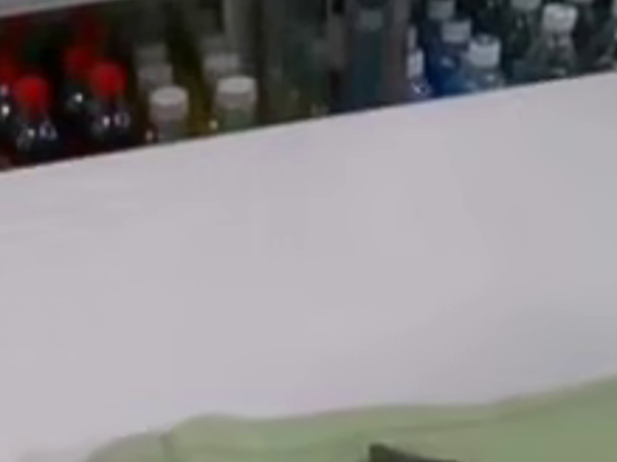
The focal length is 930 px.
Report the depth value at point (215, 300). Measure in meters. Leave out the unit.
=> 0.287
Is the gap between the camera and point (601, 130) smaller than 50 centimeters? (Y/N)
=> Y
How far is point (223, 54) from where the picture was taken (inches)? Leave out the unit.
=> 40.5
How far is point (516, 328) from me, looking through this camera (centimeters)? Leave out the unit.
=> 28.0
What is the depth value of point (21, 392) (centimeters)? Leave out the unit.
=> 24.9
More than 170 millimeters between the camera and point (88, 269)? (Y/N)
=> Y
